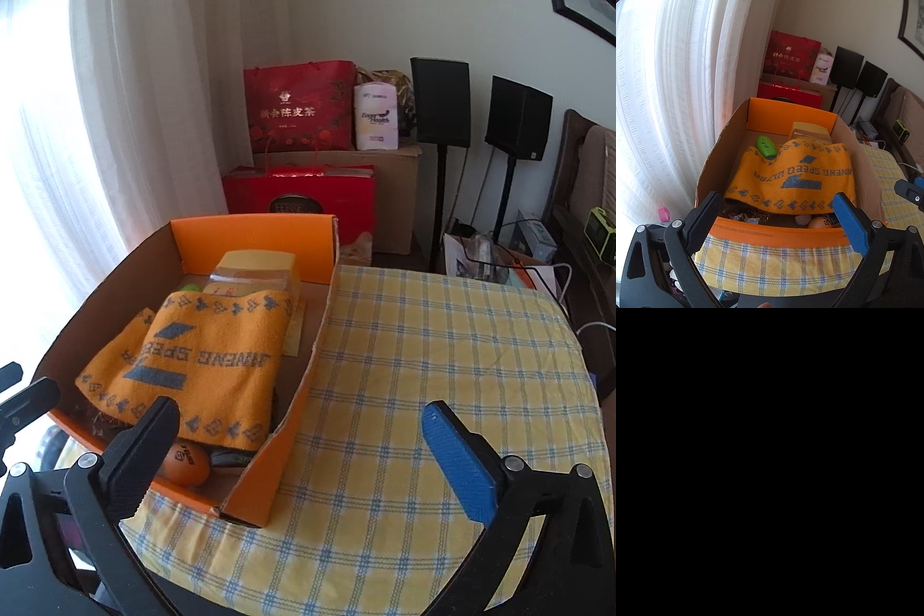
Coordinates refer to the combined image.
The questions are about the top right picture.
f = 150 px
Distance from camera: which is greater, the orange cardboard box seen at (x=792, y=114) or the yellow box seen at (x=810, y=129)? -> orange cardboard box
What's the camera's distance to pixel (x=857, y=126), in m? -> 1.048
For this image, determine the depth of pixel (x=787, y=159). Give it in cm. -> 22.5
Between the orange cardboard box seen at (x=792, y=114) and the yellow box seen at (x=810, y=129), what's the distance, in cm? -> 7.6
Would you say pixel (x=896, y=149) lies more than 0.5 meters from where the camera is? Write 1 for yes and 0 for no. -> 1
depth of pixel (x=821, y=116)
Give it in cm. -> 35.3
